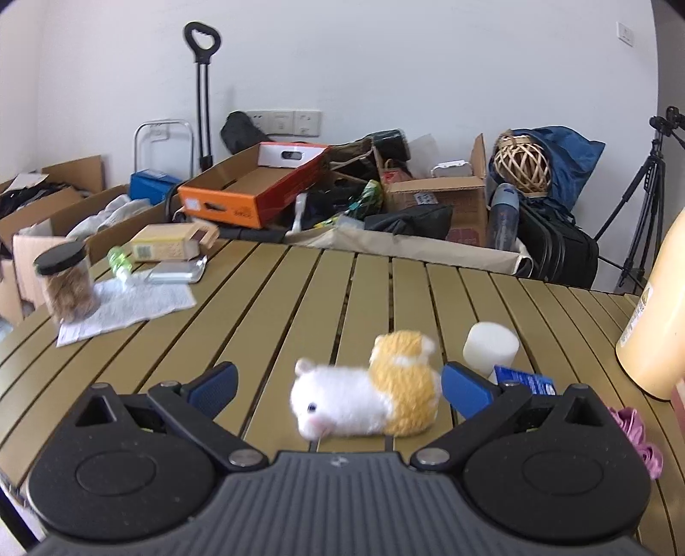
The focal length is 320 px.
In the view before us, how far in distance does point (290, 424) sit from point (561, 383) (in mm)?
299

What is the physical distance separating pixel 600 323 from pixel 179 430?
57.6 cm

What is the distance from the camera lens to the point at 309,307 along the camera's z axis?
15.85 inches

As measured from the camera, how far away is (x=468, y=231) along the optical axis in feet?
2.140

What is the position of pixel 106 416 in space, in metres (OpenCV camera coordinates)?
(-0.072, 0.040, 0.072)

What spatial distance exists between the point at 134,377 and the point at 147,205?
0.794 m

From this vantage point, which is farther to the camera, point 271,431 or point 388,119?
point 388,119

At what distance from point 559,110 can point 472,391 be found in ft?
3.944

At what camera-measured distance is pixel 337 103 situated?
918 mm

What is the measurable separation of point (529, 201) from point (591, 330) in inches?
21.92

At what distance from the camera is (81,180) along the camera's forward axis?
105.4 centimetres

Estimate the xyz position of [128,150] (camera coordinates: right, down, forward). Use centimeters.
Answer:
(-87.9, -55.8, 102.1)

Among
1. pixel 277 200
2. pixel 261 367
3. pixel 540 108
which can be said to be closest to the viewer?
pixel 261 367

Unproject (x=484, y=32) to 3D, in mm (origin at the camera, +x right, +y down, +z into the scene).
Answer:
(478, -840, 730)

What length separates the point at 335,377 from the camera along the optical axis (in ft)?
0.772

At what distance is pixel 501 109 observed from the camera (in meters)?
0.850

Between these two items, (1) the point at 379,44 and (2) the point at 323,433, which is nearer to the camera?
(2) the point at 323,433

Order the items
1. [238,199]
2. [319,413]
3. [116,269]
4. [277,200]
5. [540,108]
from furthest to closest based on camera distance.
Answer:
[540,108] → [277,200] → [238,199] → [116,269] → [319,413]

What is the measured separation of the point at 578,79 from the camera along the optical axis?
2.386 ft

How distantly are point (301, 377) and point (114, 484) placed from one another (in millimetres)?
204

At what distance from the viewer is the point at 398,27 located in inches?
30.32

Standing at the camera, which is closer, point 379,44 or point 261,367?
point 261,367

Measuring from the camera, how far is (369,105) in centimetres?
91.2
